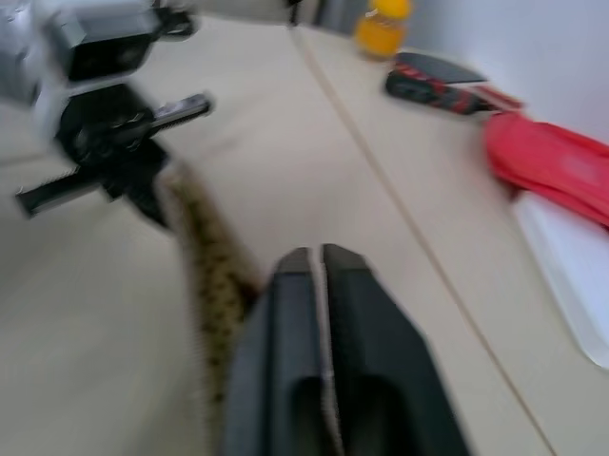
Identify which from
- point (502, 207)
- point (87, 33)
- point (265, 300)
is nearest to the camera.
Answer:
point (265, 300)

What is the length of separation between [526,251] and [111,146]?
1.189 feet

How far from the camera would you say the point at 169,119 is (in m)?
0.25

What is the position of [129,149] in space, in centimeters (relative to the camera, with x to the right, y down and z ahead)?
(-10.1, -4.6, 22.2)

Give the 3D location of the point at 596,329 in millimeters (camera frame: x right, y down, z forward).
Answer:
(240, 83, 301)

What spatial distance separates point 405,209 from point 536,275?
0.13 meters

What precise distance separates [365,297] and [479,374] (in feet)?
0.77

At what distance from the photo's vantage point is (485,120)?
1.899ft

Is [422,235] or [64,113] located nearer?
[64,113]

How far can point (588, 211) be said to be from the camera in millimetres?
401

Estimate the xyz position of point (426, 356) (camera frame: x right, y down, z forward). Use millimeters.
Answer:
(21, 21, 62)

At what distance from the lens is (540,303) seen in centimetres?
31.4

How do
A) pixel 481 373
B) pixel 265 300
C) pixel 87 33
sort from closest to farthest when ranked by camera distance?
1. pixel 265 300
2. pixel 87 33
3. pixel 481 373

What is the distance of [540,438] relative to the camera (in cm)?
23.1

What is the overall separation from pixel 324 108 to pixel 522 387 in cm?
36.4

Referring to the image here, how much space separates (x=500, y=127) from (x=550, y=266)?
234mm

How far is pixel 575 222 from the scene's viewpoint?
1.289 ft

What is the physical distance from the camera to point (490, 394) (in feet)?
0.81

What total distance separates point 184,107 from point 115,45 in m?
0.08

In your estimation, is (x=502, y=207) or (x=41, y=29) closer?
(x=41, y=29)

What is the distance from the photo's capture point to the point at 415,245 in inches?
13.14

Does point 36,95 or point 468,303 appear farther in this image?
point 468,303

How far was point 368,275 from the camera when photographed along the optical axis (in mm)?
75
